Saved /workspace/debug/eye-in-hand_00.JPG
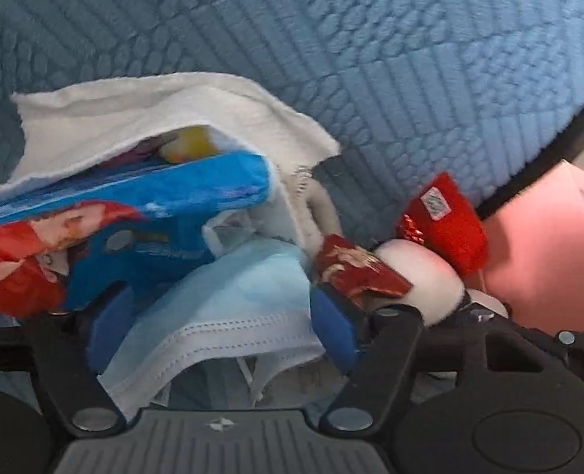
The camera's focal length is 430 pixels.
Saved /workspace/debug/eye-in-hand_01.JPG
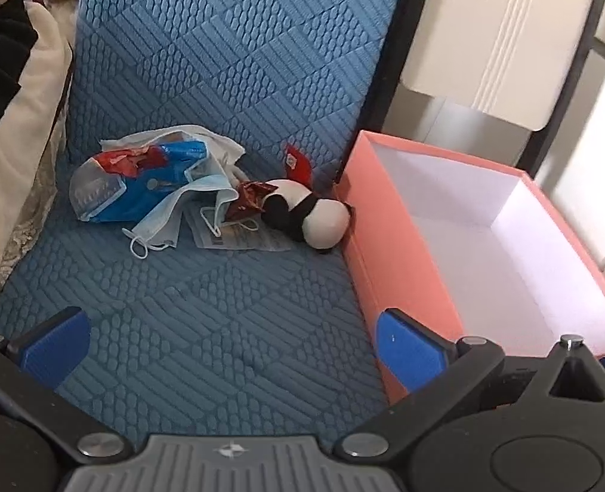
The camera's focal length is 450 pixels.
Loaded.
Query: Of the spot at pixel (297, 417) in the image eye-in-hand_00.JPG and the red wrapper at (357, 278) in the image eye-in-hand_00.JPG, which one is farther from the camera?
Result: red wrapper at (357, 278) in the image eye-in-hand_00.JPG
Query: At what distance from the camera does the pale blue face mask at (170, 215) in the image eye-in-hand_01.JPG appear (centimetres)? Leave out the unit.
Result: 46.3
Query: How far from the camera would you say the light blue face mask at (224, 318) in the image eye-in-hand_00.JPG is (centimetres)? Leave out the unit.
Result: 15.9
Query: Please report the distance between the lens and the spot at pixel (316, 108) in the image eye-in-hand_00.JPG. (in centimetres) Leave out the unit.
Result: 23.3
